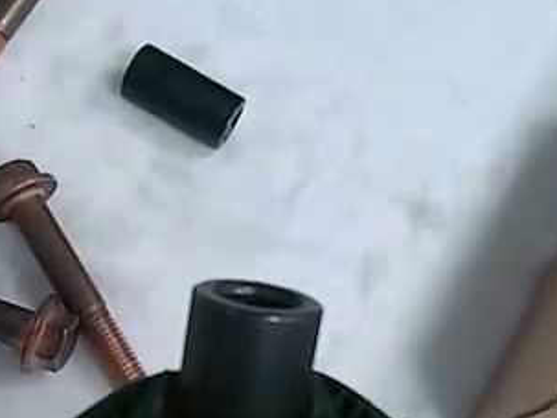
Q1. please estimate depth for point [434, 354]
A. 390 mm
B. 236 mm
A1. B

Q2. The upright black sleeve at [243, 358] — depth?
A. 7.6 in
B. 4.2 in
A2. B

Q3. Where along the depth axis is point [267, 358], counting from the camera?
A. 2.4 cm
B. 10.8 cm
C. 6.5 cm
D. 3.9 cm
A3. B

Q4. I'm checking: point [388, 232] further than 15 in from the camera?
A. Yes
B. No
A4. B

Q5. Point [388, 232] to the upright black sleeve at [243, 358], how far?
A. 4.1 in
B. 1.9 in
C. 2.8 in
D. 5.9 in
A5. D

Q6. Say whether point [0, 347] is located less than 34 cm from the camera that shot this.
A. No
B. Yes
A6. B

